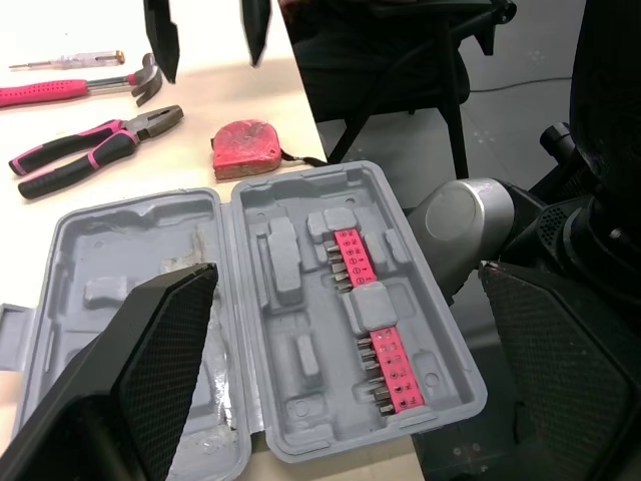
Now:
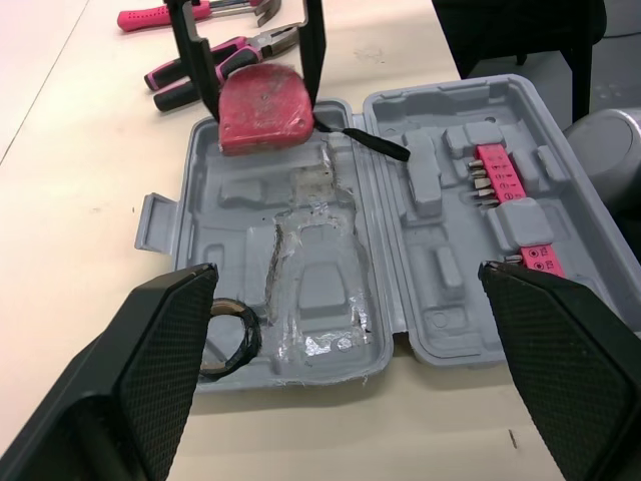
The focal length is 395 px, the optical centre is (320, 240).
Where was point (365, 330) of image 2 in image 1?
[230, 427]
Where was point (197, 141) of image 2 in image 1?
[63, 237]
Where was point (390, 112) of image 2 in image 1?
[258, 198]
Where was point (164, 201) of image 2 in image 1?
[18, 310]
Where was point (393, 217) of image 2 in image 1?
[254, 311]
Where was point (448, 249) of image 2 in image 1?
[307, 336]
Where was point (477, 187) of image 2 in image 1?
[334, 272]
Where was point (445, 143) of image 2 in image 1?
[307, 229]
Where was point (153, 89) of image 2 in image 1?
[20, 175]
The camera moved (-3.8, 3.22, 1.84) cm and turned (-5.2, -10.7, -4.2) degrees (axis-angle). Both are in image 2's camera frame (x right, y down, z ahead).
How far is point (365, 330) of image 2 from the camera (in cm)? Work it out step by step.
In image 1: (230, 427)
Lens distortion: small
Without the rotation = (230, 427) rotated by (5.2, 10.7, 4.2) degrees = (296, 377)
Shift in x = 296 - 365 = -69 px
Pixels from centre = 296 - 320 = -24 px
Depth = (focal length × move right - pixels from centre × move ahead) / shift = (395 × (-3.8) - (-24) × 1.84) / (-69) = (-1501 - (-44.16)) / (-69) = -1456.84 / (-69) = 21.1 cm
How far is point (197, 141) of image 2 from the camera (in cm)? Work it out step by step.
In image 1: (63, 237)
Lens distortion: small
Without the rotation = (63, 237) rotated by (5.2, 10.7, 4.2) degrees = (158, 188)
Shift in y = 188 - 141 = 47 px
Pixels from centre = 188 - 240 = -52 px
Depth = (focal length × move down - pixels from centre × move ahead) / shift = (395 × 3.22 - (-52) × 1.84) / 47 = (1271.9 - (-95.68)) / 47 = 1367.58 / 47 = 29.1 cm
